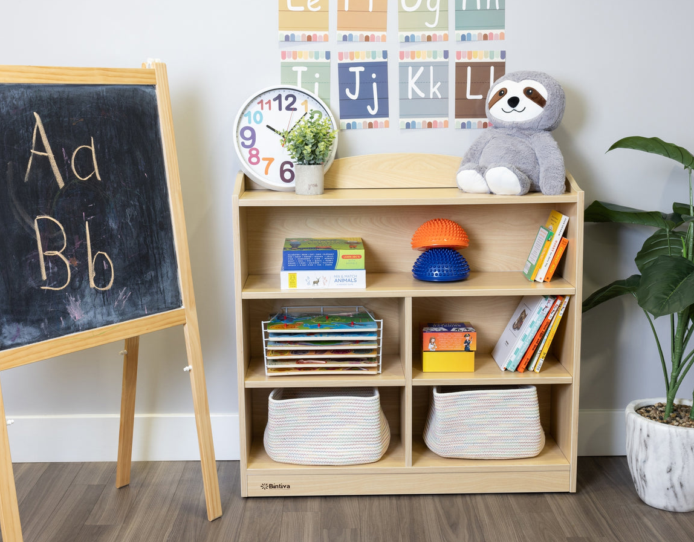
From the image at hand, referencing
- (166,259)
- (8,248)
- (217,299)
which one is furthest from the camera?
(217,299)

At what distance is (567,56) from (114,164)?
4.68 feet

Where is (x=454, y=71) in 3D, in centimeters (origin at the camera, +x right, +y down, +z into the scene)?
(35, -64, 214)

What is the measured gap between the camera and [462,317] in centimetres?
228

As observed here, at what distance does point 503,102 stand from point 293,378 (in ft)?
3.51

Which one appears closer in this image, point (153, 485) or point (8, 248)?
point (8, 248)

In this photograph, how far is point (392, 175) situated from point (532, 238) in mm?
516

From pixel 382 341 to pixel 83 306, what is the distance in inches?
39.4

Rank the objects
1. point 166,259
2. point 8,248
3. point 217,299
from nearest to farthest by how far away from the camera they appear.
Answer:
point 8,248, point 166,259, point 217,299

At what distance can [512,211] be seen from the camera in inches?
87.1

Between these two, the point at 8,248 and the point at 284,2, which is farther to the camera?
the point at 284,2

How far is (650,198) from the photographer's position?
223cm

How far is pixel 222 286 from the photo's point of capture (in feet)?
7.52

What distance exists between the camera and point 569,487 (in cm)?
209

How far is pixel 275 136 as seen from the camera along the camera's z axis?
212 cm

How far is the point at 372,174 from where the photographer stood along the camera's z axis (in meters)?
2.13

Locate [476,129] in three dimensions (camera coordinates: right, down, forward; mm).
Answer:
(421, -460, 2175)

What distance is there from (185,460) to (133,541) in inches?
19.1

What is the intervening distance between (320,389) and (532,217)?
915 millimetres

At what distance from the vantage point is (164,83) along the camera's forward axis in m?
1.88

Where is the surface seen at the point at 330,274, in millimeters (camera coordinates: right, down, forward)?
(-48, 10, 2008)

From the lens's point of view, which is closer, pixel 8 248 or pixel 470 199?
pixel 8 248

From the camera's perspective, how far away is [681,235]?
2000 millimetres
